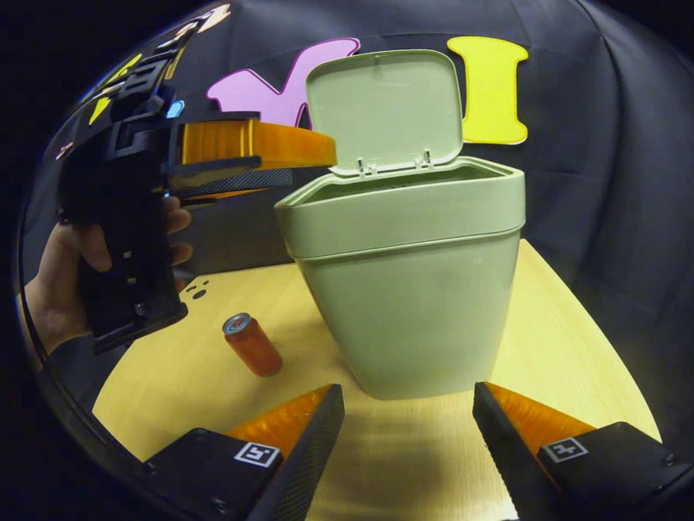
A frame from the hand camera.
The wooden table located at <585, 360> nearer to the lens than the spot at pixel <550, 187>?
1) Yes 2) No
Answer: 1
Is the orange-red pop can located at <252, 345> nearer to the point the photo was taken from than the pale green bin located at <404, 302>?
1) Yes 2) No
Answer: 2
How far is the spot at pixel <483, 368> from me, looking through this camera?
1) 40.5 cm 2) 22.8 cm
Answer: 2
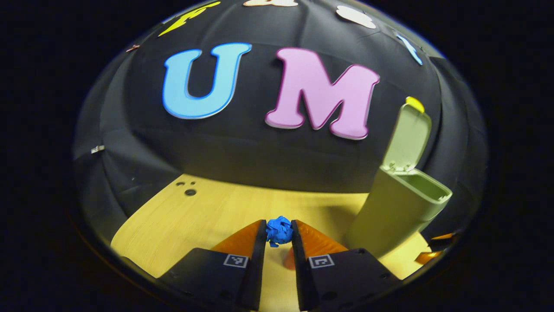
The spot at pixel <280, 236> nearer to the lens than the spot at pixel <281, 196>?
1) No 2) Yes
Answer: 2
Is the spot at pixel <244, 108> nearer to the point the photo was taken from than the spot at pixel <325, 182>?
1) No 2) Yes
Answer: 2
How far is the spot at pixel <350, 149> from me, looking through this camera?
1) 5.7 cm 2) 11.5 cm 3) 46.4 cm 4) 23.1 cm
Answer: 3
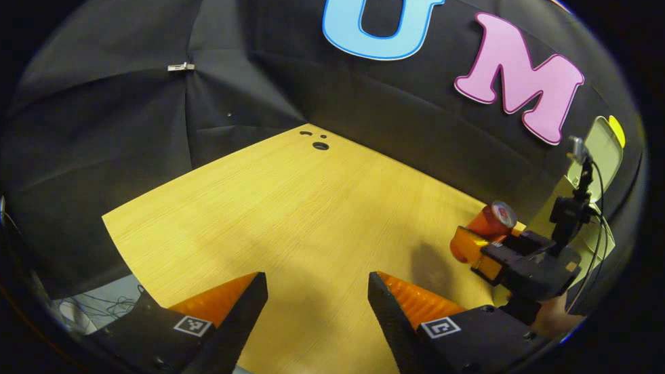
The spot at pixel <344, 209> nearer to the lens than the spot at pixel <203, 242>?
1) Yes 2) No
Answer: 2
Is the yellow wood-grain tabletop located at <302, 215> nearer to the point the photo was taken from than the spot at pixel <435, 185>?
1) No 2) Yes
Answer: 2
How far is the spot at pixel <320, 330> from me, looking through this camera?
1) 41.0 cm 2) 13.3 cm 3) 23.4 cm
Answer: 3
